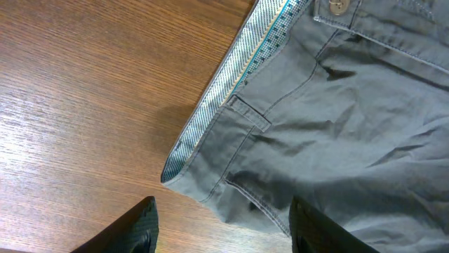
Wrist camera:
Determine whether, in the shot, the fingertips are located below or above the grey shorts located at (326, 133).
below
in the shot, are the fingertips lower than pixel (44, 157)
yes
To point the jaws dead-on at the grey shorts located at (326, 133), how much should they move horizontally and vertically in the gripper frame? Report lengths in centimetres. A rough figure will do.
10 centimetres right and 3 centimetres down
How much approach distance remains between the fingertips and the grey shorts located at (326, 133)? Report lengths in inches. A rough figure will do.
around 5 inches
